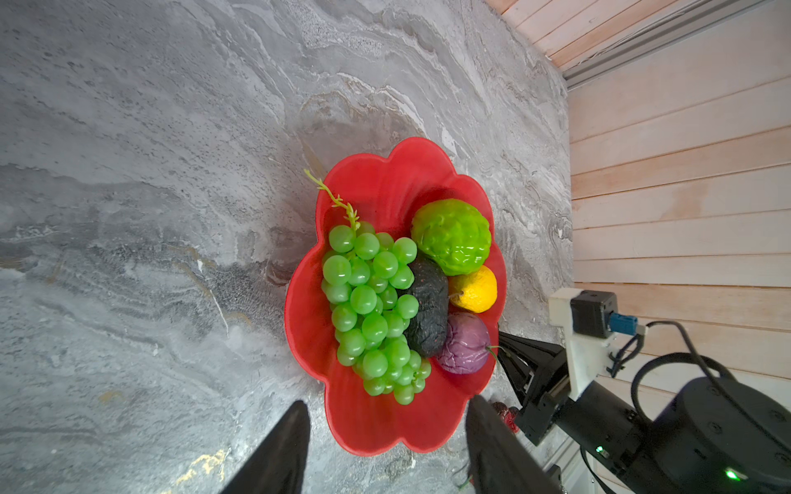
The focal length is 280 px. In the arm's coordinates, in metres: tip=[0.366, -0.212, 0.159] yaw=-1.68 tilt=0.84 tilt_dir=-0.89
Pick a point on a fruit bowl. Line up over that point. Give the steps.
Fruit bowl: pixel (394, 184)
Spot straight below the gripper: (264, 343)
Error right in the picture: about 0.098 m
Error up in the picture: about 0.124 m
Picture right, in the arm's axes = (cos(yaw), sin(yaw)) = (cos(-1.68), sin(-1.68)) = (-0.109, -0.994)
Picture up, in the arm's axes = (-sin(yaw), cos(yaw)) = (0.994, -0.109)
Move = error right * picture right + error up * picture up = 0.098 * (-0.109, -0.994) + 0.124 * (0.994, -0.109) = (0.113, -0.111) m
Target = tip + move = (0.366, -0.212) + (0.113, -0.111) = (0.479, -0.323) m
Length of the move = sqrt(0.113^2 + (-0.111)^2) = 0.158 m
Already lined up (within 0.02 m)? 0.158 >= 0.02, so no
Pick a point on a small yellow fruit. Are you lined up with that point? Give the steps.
Small yellow fruit: pixel (471, 289)
Spot straight below the gripper: (264, 343)
Error right in the picture: about 0.176 m
Error up in the picture: about 0.035 m
Picture right, in the arm's axes = (cos(yaw), sin(yaw)) = (cos(-1.68), sin(-1.68)) = (-0.109, -0.994)
Picture up, in the arm's axes = (-sin(yaw), cos(yaw)) = (0.994, -0.109)
Move = error right * picture right + error up * picture up = 0.176 * (-0.109, -0.994) + 0.035 * (0.994, -0.109) = (0.016, -0.179) m
Target = tip + move = (0.366, -0.212) + (0.016, -0.179) = (0.382, -0.391) m
Length of the move = sqrt(0.016^2 + (-0.179)^2) = 0.180 m
Lined up (within 0.02 m)? 0.180 >= 0.02, so no
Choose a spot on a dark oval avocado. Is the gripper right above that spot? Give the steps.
Dark oval avocado: pixel (427, 330)
Spot straight below the gripper: (264, 343)
Error right in the picture: about 0.121 m
Error up in the picture: about 0.002 m
Picture right, in the arm's axes = (cos(yaw), sin(yaw)) = (cos(-1.68), sin(-1.68)) = (-0.109, -0.994)
Picture up, in the arm's axes = (-sin(yaw), cos(yaw)) = (0.994, -0.109)
Move = error right * picture right + error up * picture up = 0.121 * (-0.109, -0.994) + 0.002 * (0.994, -0.109) = (-0.011, -0.120) m
Target = tip + move = (0.366, -0.212) + (-0.011, -0.120) = (0.355, -0.332) m
Length of the move = sqrt((-0.011)^2 + (-0.120)^2) = 0.121 m
Lined up (within 0.02 m)? 0.121 >= 0.02, so no
